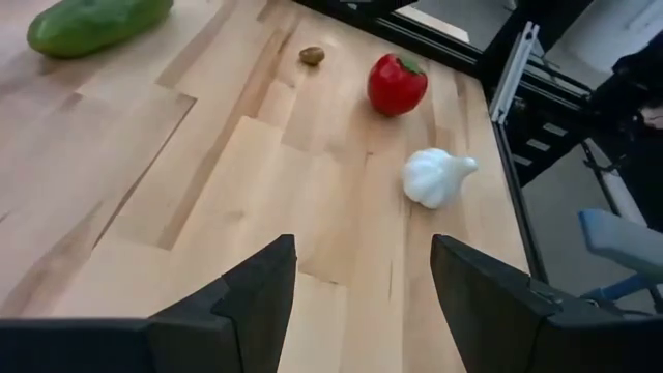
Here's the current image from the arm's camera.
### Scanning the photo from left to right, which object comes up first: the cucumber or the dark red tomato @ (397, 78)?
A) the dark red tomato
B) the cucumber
B

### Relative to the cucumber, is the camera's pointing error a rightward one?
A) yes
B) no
A

